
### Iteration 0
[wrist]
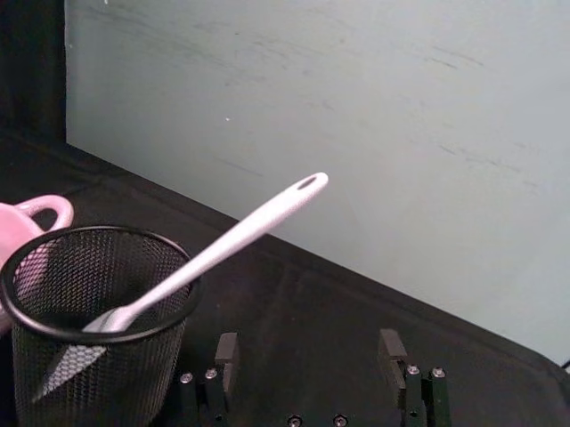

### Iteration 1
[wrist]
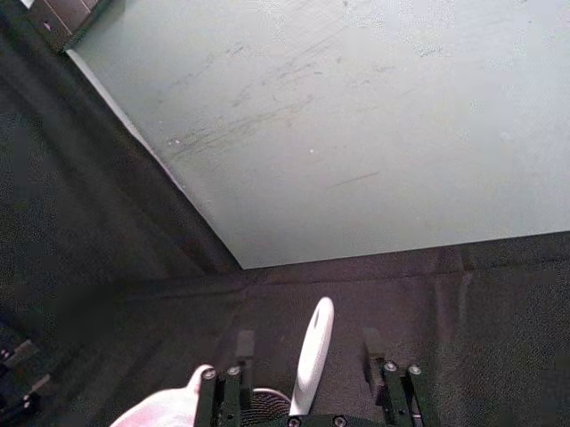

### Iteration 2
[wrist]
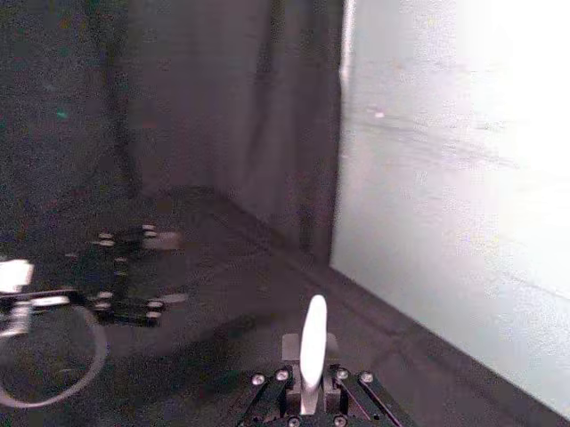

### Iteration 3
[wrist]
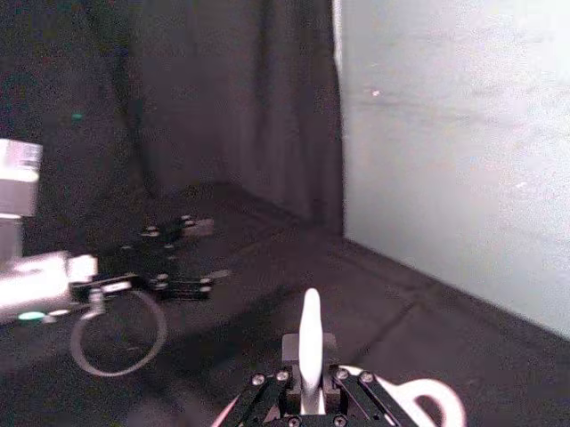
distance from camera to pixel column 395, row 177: 831 millimetres
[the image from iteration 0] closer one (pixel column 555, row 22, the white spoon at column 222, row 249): the white spoon at column 222, row 249
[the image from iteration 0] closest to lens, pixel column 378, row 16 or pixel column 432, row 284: pixel column 378, row 16
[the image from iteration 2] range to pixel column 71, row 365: 362 millimetres
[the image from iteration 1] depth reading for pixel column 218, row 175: 883 millimetres
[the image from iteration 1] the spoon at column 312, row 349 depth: 140 millimetres
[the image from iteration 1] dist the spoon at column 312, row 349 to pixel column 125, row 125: 884 millimetres
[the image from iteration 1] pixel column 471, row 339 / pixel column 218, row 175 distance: 708 millimetres
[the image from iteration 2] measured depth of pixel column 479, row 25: 564 millimetres
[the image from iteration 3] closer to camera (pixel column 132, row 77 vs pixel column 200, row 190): pixel column 132, row 77
